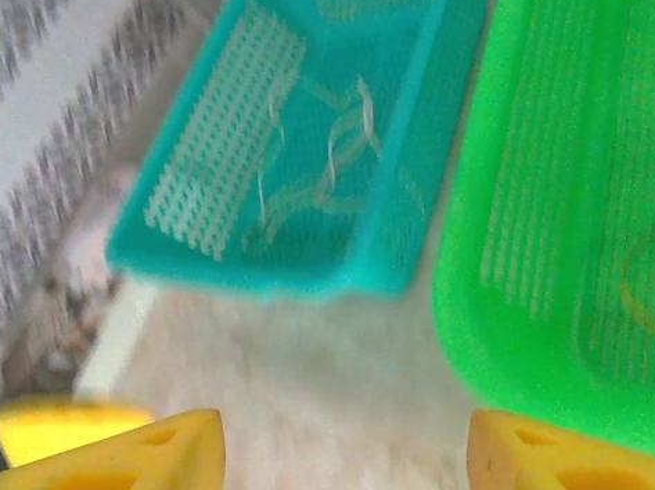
- forward fingertip travel left to the teal basket at pixel (292, 170): 40.9cm
- claw tip to the green basket at pixel (609, 294) distance: 25.2cm
- lateral gap from the fingertips to the teal basket at pixel (292, 170): left: 4.6cm
